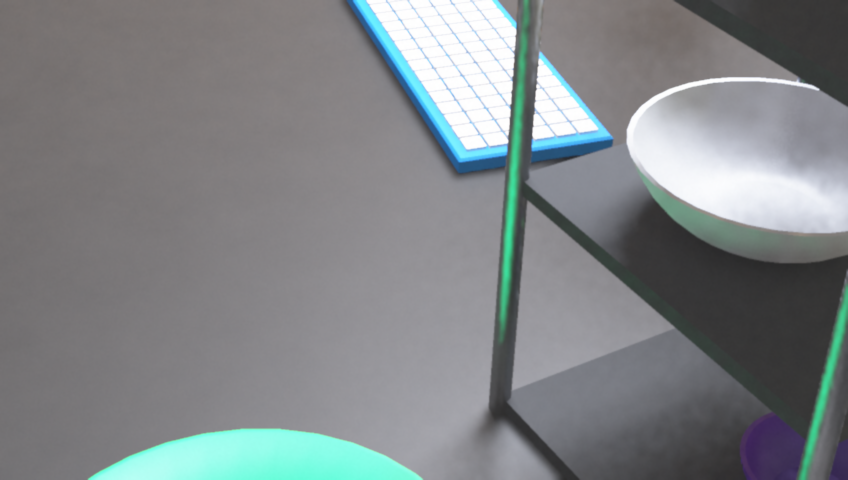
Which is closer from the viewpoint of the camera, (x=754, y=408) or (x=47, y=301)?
(x=754, y=408)

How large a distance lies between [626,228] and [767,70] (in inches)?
22.33

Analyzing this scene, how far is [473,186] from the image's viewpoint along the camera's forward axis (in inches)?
42.86

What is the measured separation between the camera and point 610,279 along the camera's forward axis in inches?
39.17

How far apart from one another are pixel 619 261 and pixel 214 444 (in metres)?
0.263

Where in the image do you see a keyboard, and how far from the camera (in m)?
(474,80), 1.192 m

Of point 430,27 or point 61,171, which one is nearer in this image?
point 61,171

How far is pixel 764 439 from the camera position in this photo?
822mm

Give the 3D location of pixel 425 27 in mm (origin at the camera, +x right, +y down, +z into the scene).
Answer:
(1, -191, 1277)

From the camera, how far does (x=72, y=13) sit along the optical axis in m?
1.311

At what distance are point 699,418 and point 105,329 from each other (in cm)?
38.6

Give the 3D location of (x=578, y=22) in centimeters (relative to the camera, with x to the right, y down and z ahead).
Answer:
(14.4, -20.3, 132.5)

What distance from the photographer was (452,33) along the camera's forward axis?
126.9 centimetres

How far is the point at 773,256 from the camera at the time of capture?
0.691 metres

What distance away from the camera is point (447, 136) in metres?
1.121

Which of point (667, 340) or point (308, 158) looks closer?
point (667, 340)

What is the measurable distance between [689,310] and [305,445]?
0.825ft

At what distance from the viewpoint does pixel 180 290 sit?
970 mm
